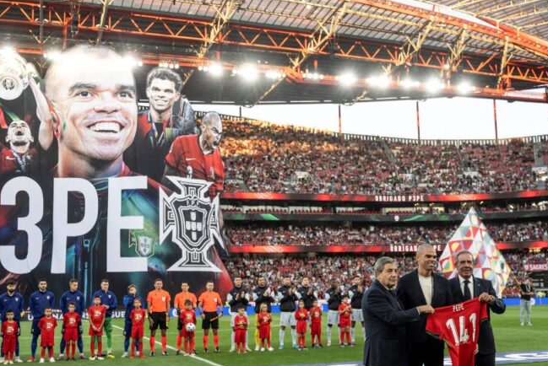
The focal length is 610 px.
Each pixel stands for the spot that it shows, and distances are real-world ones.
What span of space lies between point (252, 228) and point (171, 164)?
2444cm

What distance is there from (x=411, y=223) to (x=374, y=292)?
55.4 meters

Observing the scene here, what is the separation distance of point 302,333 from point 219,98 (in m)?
39.2

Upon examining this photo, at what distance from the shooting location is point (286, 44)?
1721 inches

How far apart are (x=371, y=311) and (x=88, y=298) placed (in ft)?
83.6

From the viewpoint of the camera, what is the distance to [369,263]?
182 feet

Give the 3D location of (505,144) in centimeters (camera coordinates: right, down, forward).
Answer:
(2514, -416, 6558)

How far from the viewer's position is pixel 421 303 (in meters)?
6.43

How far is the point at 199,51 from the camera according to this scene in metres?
40.1

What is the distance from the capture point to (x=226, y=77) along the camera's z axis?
4751 centimetres

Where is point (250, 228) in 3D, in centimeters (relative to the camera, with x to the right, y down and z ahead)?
(-214, 415, 5540)

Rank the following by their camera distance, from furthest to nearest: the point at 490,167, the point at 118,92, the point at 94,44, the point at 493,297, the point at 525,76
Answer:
1. the point at 490,167
2. the point at 525,76
3. the point at 94,44
4. the point at 118,92
5. the point at 493,297

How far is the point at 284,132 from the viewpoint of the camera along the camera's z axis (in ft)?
203

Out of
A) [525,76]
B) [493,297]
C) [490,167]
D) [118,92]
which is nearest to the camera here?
[493,297]

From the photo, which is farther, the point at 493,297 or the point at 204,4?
the point at 204,4

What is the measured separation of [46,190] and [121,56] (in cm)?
759

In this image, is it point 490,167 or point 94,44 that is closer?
point 94,44

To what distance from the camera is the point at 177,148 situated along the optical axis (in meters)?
32.2

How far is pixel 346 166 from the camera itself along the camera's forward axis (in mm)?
61093

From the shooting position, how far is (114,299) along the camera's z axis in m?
16.0

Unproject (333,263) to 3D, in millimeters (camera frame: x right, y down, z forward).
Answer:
(5378, 7326, 54594)

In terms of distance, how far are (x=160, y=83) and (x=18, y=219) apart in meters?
9.67
